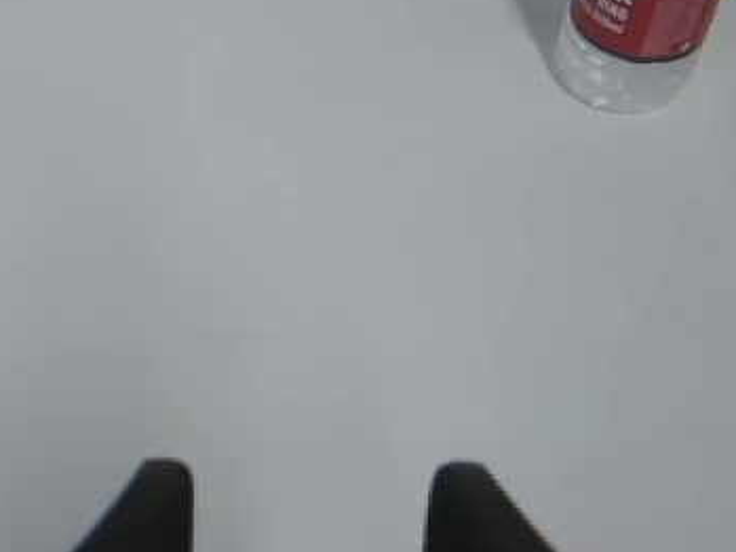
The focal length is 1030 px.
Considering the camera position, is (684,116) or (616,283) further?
(684,116)

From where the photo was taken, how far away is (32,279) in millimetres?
413

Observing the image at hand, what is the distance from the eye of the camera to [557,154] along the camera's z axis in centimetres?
46.6

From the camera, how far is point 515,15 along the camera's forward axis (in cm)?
52.3

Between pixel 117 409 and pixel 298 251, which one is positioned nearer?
pixel 117 409

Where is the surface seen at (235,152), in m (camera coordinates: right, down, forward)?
(-0.059, -0.055, 0.460)

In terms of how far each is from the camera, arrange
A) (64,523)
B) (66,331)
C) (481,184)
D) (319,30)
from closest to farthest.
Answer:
(64,523)
(66,331)
(481,184)
(319,30)

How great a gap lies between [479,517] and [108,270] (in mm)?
335

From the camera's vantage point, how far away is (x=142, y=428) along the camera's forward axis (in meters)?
0.375

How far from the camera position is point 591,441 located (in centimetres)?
38.1

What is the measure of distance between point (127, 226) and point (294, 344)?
93mm

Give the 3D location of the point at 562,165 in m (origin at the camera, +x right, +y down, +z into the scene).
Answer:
(0.085, -0.049, 0.463)

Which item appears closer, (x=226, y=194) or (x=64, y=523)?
(x=64, y=523)

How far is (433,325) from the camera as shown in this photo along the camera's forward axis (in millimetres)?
408

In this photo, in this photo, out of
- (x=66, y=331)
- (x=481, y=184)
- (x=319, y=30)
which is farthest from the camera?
(x=319, y=30)

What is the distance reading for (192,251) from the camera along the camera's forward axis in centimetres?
42.5

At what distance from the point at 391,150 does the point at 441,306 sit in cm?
8.7

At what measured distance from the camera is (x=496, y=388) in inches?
15.44

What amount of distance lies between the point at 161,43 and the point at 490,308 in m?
0.216

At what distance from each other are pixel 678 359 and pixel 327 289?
0.445 feet

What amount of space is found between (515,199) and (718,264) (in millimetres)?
85

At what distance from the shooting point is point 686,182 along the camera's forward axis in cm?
45.9

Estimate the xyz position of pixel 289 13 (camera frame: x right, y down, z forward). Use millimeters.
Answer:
(-39, -133, 520)
